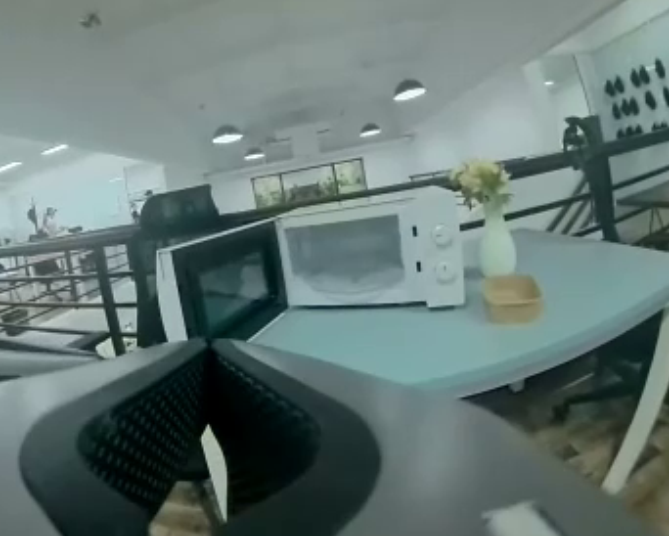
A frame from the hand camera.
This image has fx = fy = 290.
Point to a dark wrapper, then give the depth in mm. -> I'd need a view that shows the dark wrapper, and this one doesn't.
Please tell me the depth of the microwave @ (360, 255) as seen from the camera. -> Around 776 millimeters.
